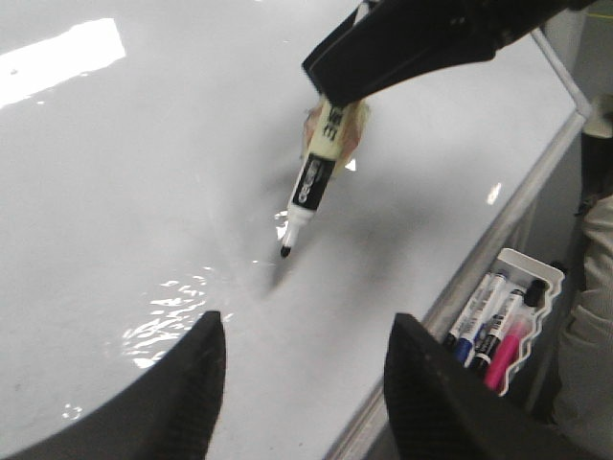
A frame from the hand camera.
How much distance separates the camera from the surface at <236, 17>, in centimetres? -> 30.0 centimetres
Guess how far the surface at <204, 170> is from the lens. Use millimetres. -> 261 millimetres
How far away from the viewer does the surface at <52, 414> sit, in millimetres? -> 195 millimetres
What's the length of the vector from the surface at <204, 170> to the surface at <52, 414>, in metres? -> 0.133 metres
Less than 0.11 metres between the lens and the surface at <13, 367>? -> No
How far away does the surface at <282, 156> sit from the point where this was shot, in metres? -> 0.291 metres
